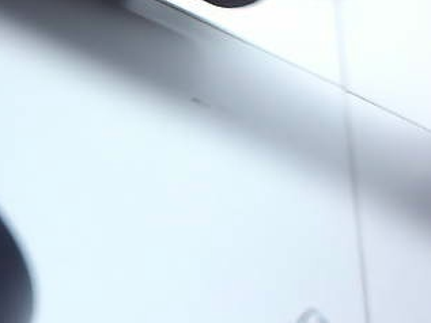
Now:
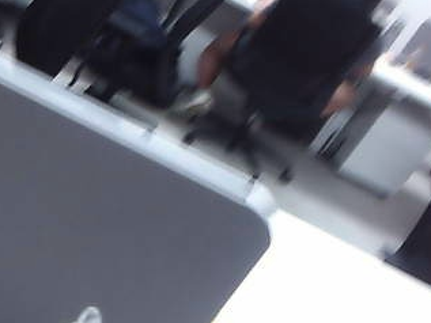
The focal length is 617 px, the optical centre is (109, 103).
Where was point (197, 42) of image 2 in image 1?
out of view
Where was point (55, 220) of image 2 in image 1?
out of view
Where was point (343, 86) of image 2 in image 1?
out of view
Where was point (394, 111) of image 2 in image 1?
out of view
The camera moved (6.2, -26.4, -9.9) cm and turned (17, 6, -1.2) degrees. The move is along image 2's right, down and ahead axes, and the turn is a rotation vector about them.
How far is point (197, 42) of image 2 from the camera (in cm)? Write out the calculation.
Same point in image 1: out of view, so can't triangulate
Estimated depth ≈ 367.8 cm
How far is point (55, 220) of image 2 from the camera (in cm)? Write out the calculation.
Same point in image 1: out of view, so can't triangulate
Estimated depth ≈ 47.4 cm
